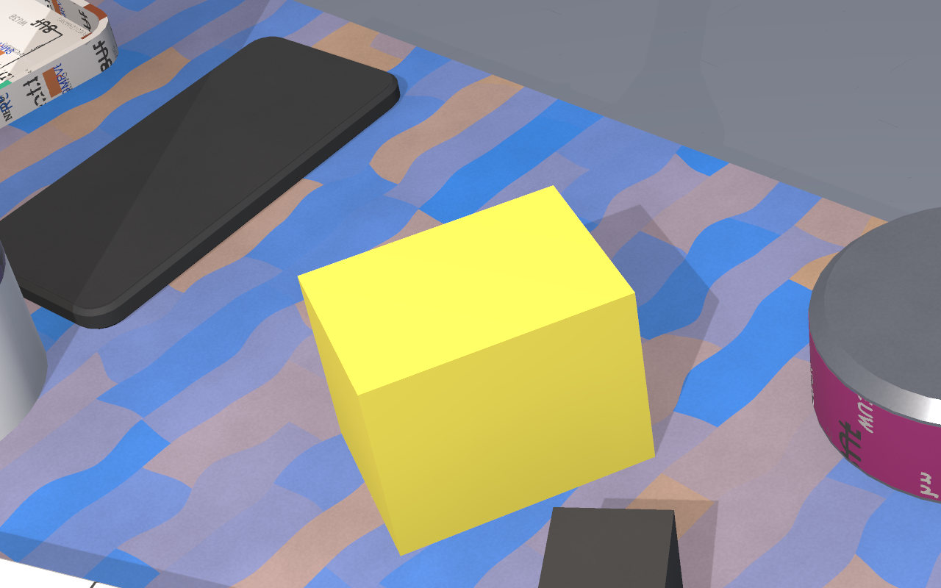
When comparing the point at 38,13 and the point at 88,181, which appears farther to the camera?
the point at 38,13

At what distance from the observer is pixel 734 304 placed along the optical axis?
1.655ft

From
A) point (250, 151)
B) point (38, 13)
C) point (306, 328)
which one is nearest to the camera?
point (306, 328)

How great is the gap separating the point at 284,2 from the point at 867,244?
0.298 m

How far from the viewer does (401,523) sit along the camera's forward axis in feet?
1.454

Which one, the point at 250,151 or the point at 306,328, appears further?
the point at 250,151

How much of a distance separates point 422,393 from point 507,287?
0.118 feet

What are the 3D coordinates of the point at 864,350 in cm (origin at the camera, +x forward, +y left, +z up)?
(43.1, -9.6, -1.4)

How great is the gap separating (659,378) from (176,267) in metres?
0.162

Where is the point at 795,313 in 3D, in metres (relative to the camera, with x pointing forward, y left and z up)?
(0.498, -0.092, -0.006)

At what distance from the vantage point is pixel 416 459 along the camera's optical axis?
0.433m

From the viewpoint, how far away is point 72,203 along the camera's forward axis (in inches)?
22.90

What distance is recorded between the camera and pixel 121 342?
534mm

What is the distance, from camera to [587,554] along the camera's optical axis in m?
0.402

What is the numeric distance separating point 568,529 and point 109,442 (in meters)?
0.155

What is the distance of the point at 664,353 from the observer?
0.493 metres

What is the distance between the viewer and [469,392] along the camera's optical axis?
0.426m
